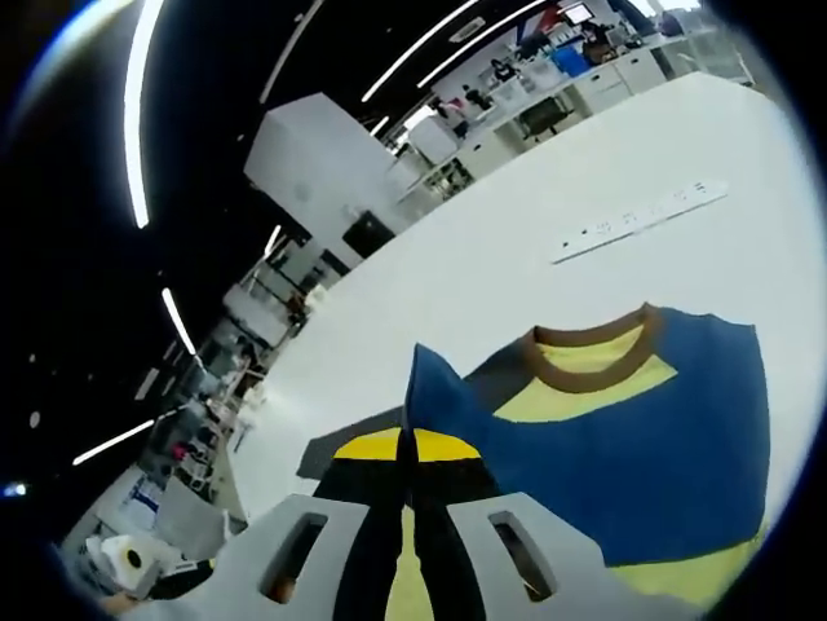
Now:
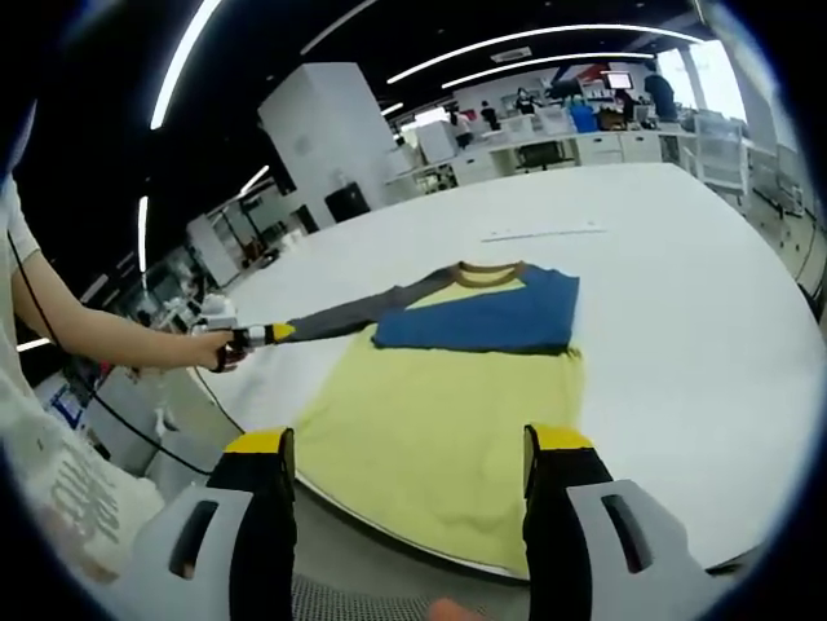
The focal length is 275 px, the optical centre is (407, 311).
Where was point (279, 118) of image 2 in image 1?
[268, 173]
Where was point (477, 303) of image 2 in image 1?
[596, 432]
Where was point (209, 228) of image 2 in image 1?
[247, 294]
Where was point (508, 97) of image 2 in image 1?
[484, 73]
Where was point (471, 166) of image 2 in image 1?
[479, 152]
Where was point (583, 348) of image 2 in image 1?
out of view
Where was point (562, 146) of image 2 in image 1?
[561, 99]
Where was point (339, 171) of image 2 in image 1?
[347, 205]
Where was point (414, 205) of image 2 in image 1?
[434, 218]
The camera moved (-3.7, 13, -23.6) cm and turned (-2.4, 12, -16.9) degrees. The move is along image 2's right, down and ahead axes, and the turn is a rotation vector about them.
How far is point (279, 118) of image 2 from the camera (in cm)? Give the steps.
Match in image 1: (268, 173)
Lens distortion: too large to triangulate
Depth by eye ≈ 252.1 cm
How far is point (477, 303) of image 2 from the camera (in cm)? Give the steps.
Match in image 1: (596, 432)
Lens distortion: too large to triangulate
Depth by eye ≈ 41.5 cm
